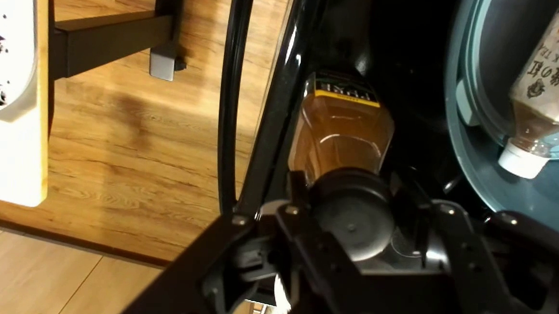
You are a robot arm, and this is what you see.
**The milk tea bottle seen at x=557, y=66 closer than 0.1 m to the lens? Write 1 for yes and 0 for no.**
0

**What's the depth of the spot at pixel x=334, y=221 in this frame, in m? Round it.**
The camera is 0.15 m from the spot at pixel x=334, y=221.

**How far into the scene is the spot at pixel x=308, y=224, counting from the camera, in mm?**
It's about 118 mm away.

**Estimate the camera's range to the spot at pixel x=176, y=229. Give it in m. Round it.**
I'd estimate 1.54 m.

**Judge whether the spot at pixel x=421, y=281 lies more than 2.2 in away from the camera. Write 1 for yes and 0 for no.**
1

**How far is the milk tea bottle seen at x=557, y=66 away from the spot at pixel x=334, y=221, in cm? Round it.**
It comes to 21 cm.

